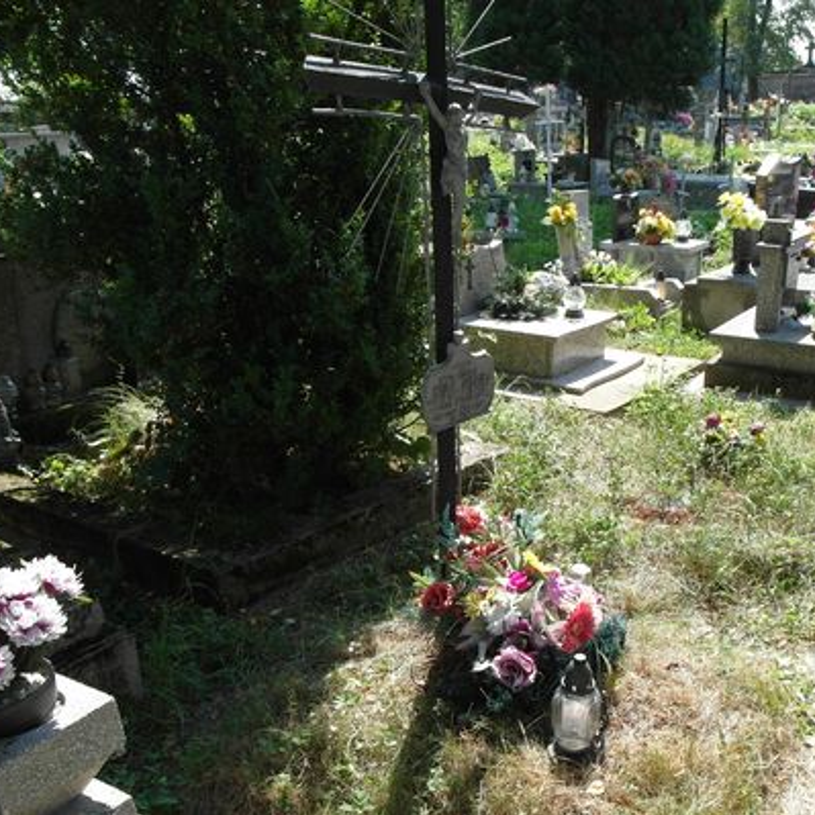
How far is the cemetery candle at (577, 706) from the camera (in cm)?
221.7
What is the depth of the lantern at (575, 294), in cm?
565.0
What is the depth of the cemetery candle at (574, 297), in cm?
565.0
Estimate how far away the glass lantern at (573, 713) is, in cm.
221.7
